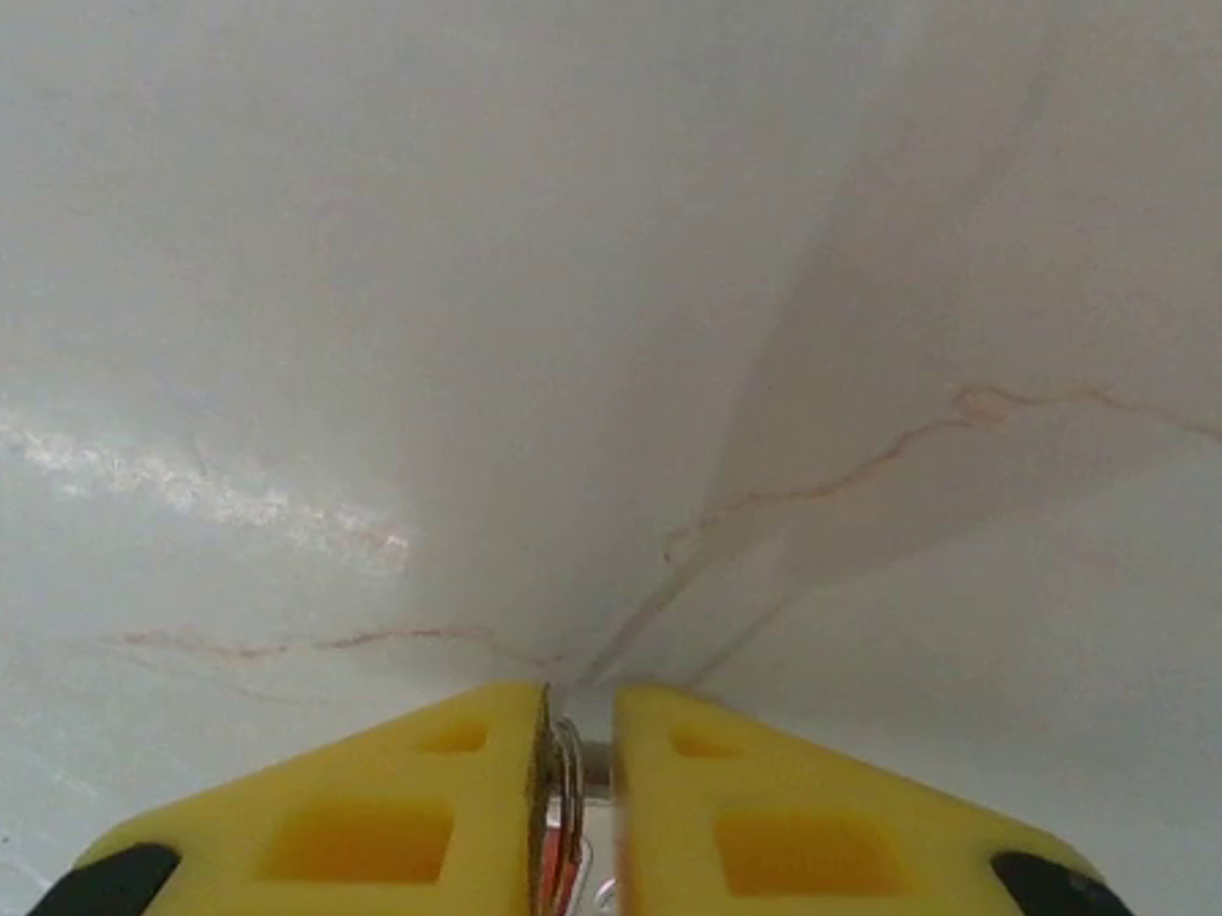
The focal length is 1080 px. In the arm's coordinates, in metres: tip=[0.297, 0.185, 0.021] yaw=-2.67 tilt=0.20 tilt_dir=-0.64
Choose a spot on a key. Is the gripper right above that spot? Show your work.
Key: pixel (564, 816)
Where the gripper would land: (588, 681)
Gap right in the picture ≈ -0.001 m
Gap up in the picture ≈ -0.016 m
Picture right, in the arm's axes = (cos(yaw), sin(yaw)) = (cos(-2.67), sin(-2.67)) = (-0.891, -0.454)
Picture up, in the arm's axes = (-sin(yaw), cos(yaw)) = (0.454, -0.891)
Move = gap right · picture right + gap up · picture up = -0.001 · (-0.891, -0.454) + (-0.016) · (0.454, -0.891) = (-0.006, 0.015) m
Goal = tip + move = (0.297, 0.185) + (-0.006, 0.015) = (0.291, 0.200) m
Length of the move = √((-0.006)² + 0.015²) = 0.016 m
Lined up (within 0.02 m)? 0.016 < 0.02, so yes
